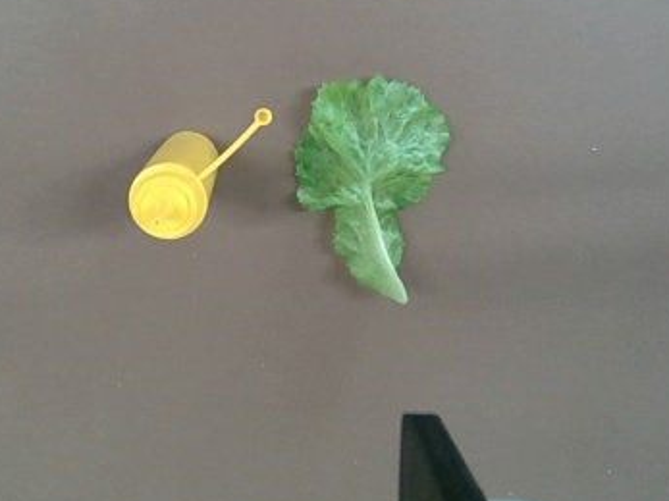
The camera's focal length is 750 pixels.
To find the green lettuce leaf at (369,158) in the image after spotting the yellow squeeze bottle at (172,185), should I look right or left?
right
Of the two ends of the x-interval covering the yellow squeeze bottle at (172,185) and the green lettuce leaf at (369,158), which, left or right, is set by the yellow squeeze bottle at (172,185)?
left
